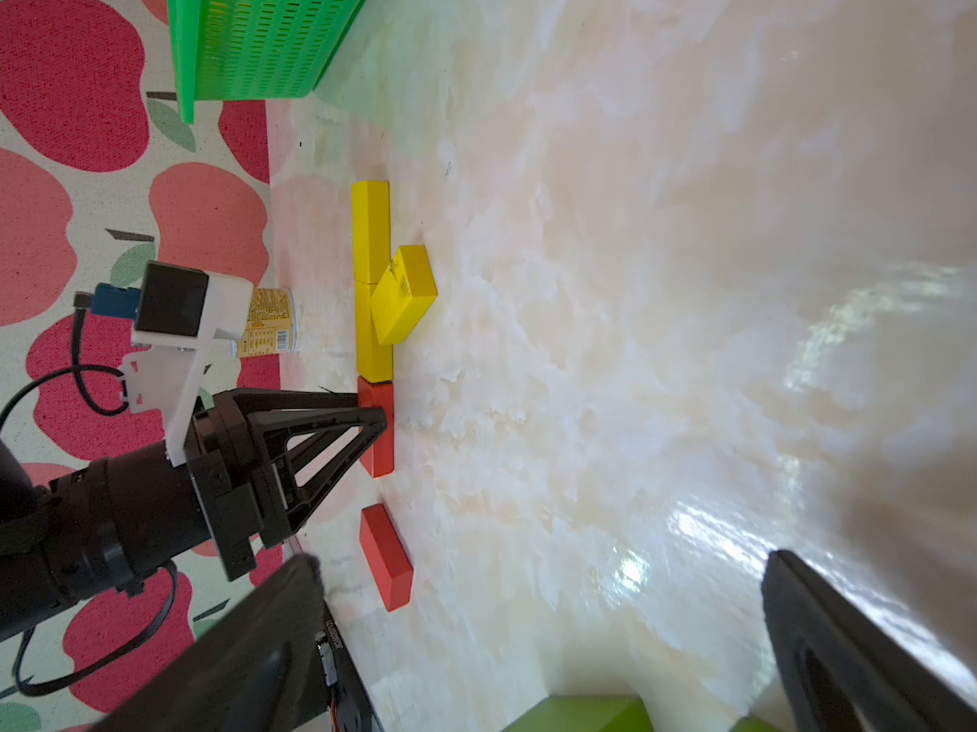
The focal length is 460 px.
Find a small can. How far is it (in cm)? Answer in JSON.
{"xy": [273, 324], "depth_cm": 53.9}
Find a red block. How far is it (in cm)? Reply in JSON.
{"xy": [392, 570], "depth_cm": 30.3}
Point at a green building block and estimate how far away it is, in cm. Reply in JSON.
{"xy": [562, 711], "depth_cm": 16.7}
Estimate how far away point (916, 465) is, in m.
0.091
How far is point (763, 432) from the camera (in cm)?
11.5
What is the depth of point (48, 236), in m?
0.550
